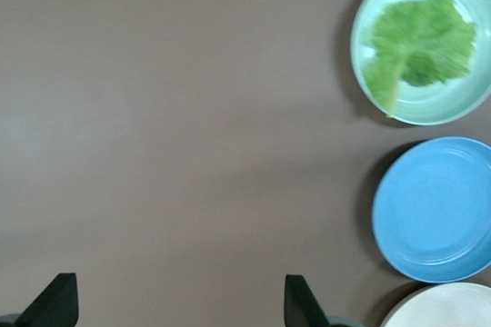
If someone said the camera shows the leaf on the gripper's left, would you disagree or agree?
Disagree
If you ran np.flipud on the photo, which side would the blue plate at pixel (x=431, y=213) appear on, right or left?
Right
